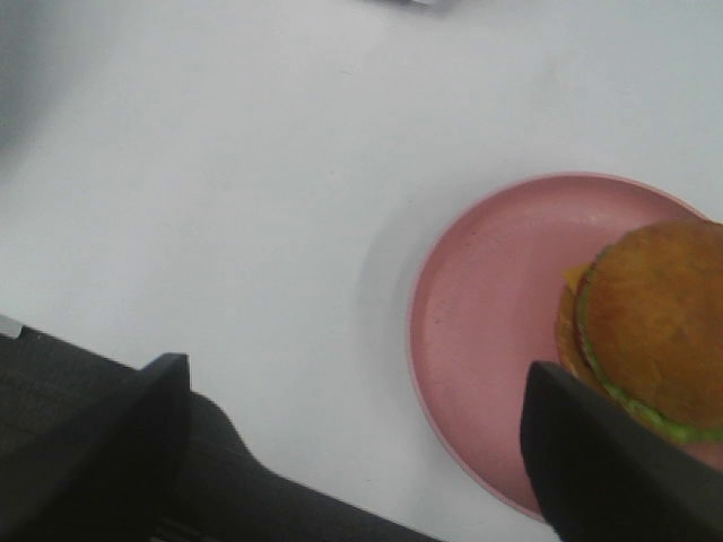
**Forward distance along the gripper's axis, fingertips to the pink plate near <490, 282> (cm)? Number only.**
21.8

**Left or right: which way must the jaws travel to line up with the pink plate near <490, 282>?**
right

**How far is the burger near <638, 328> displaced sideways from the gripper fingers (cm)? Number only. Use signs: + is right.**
+12.8

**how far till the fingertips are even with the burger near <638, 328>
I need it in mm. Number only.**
126

